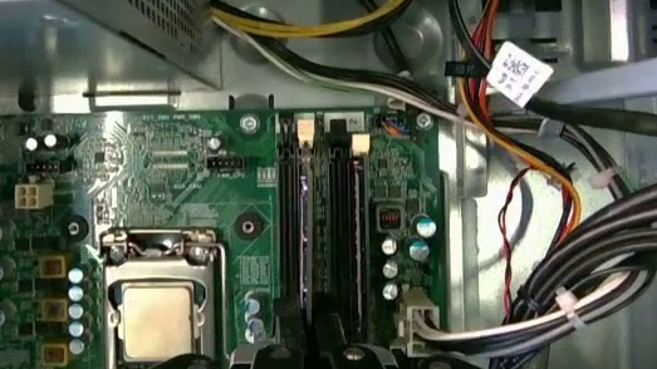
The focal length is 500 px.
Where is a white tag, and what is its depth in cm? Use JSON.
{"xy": [518, 74], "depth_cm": 12.7}
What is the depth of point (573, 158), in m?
0.219
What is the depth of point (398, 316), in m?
0.191
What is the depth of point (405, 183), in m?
0.207
